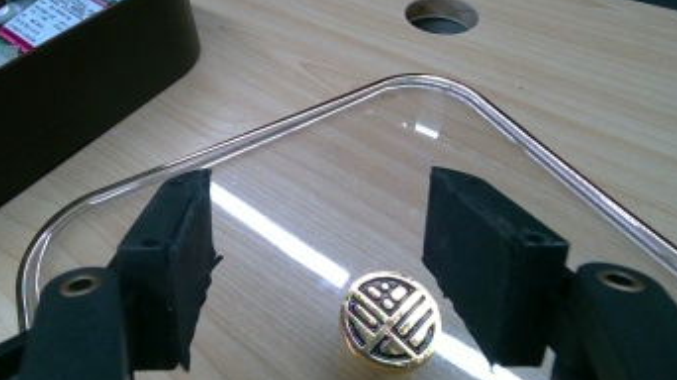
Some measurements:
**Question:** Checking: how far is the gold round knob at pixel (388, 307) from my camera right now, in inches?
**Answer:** 5.6 inches, roughly.

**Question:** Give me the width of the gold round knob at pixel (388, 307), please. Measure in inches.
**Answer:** It measures about 1.2 inches.

